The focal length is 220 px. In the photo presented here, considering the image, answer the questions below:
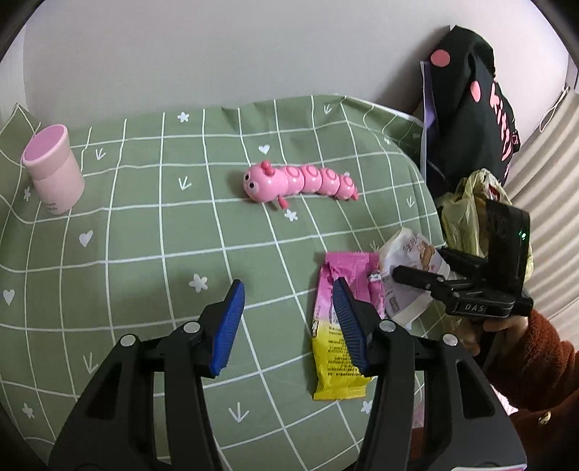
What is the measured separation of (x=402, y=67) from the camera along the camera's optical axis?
246 millimetres

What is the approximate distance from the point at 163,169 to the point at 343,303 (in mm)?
197

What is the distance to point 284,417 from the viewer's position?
120 mm

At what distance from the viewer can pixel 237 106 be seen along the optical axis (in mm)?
243

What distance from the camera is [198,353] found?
6.7 cm

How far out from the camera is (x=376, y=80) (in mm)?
267

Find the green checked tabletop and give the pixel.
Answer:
[145,232]

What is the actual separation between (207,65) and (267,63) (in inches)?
2.79

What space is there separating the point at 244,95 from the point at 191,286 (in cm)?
22.5

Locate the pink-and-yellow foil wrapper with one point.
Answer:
(340,326)

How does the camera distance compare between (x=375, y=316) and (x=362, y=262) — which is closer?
(x=375, y=316)

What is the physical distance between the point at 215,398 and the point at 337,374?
0.094 m

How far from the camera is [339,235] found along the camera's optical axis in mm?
232

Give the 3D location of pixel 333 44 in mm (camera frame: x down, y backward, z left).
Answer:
(-234, -197, -59)

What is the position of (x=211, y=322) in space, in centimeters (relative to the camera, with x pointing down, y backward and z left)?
(3.6, -8.2, 3.1)

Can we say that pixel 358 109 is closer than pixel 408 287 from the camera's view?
No

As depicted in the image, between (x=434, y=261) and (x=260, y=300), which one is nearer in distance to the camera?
(x=260, y=300)

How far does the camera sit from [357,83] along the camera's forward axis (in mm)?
265

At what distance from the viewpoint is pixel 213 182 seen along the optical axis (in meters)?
0.204
